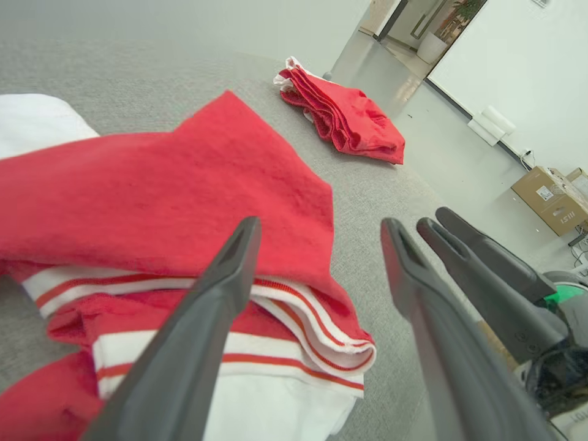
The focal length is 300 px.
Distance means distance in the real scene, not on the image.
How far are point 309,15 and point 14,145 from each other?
0.882m

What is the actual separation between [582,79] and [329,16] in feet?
9.133

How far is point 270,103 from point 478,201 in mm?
1737

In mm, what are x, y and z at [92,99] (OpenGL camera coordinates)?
(-153, 92, -228)

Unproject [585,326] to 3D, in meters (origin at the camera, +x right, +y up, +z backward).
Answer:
(0.135, -0.049, -0.128)

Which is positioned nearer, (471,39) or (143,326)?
(143,326)

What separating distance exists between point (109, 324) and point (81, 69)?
240 millimetres

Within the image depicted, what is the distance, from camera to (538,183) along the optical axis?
1.916m

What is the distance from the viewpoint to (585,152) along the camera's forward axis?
2.362m

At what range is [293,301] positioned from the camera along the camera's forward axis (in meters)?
0.146

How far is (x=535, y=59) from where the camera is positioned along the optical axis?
8.158ft

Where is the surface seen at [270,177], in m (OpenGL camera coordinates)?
(-0.011, 0.021, -0.147)

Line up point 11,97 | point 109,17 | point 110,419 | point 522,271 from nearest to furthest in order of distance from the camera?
point 110,419 → point 522,271 → point 11,97 → point 109,17

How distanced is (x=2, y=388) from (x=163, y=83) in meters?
0.262

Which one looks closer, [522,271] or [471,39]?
[522,271]

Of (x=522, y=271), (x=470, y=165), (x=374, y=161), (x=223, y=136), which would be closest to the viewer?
(x=223, y=136)

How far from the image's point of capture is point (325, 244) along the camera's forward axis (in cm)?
16.4

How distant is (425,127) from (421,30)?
97.28 inches

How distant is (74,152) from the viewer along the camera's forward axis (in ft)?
0.403

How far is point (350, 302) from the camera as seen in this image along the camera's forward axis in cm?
18.4

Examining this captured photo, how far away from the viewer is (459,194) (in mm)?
1634

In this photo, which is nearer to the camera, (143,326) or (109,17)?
(143,326)

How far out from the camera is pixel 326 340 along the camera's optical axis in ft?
0.525
